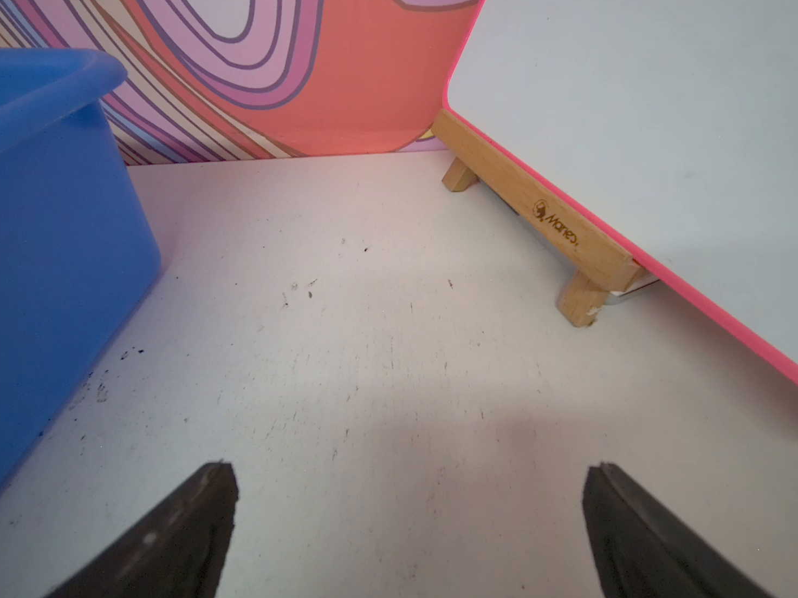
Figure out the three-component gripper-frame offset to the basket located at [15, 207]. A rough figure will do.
17 centimeters to the left, then 4 centimeters up, then 9 centimeters forward.
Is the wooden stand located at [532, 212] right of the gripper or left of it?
Right.
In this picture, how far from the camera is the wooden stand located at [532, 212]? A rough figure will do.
22 centimeters.
